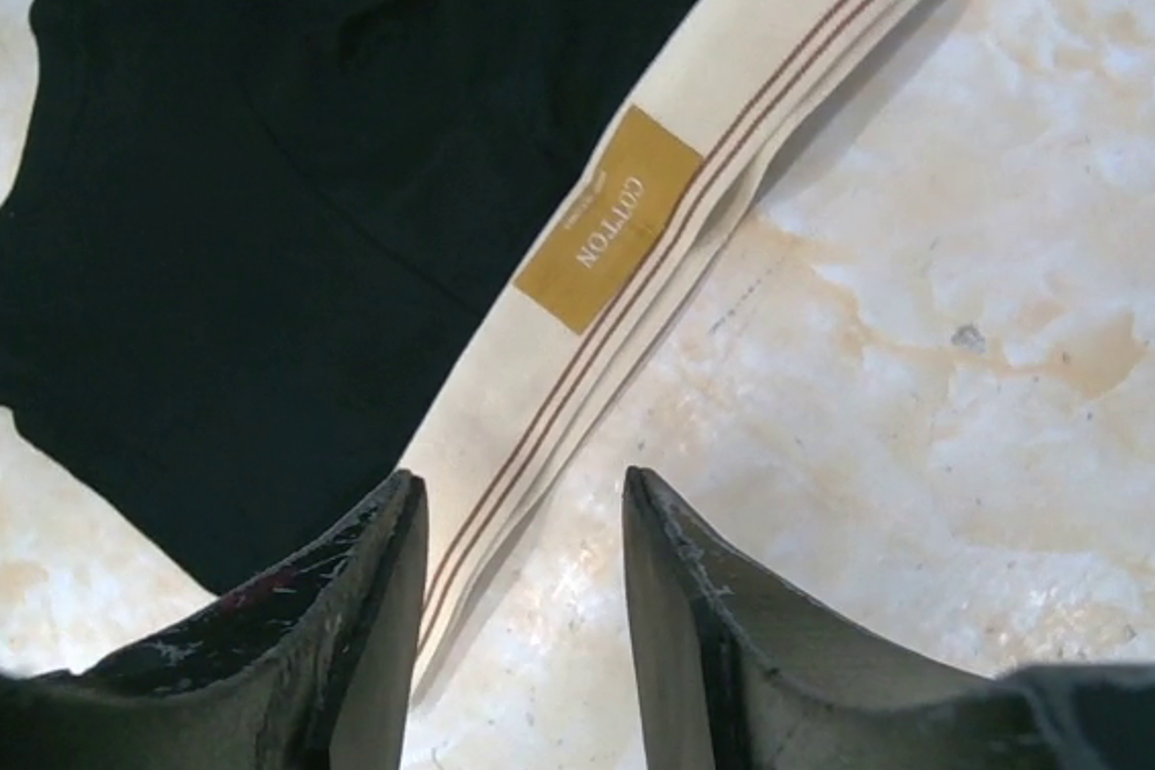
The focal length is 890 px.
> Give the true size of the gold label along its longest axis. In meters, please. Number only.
0.055
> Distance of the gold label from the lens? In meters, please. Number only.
0.230
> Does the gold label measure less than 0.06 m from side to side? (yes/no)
Yes
